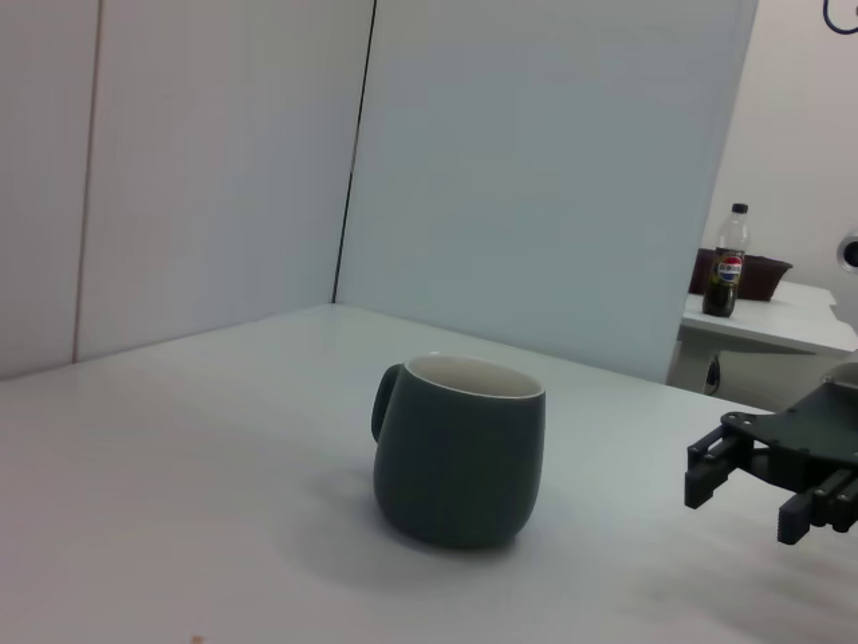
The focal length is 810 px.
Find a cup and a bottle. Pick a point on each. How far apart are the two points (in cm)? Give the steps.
Cup: at (457, 421), depth ≈ 42.3 cm
Bottle: at (719, 298), depth ≈ 168.5 cm
Offset in the image plane ≈ 60.3 cm
Depth offset = 168.5 − 42.3 = 126.2 cm
Distance = √(offset in the image plane² + depth offset²) = √(60.3² + 126.2²) = 139.9 cm
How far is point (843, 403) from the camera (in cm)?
45.0
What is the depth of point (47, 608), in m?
0.339
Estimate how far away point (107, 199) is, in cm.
62.1
